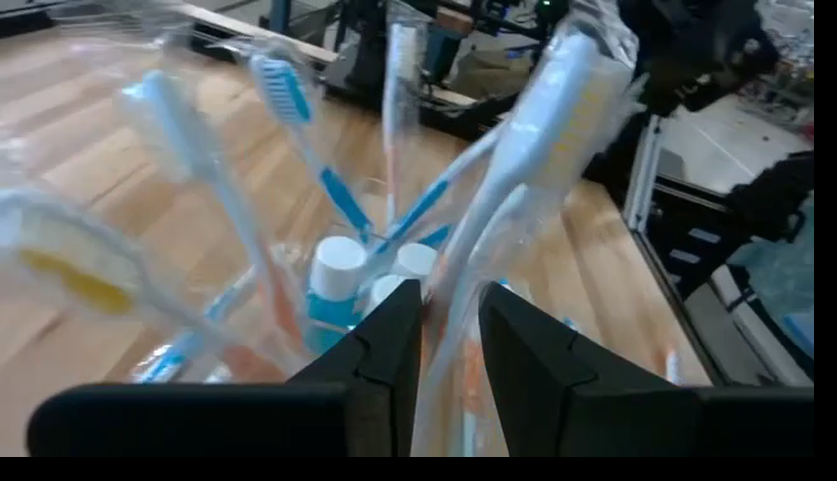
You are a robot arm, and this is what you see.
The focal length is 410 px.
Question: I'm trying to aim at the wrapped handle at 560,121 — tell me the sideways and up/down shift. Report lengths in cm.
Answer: 3.0 to the right, 4.6 up

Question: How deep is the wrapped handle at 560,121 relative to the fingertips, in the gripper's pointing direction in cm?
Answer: 1.6

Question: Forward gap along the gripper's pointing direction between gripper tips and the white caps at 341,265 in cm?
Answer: 7.1

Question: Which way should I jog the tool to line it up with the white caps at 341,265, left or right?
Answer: left

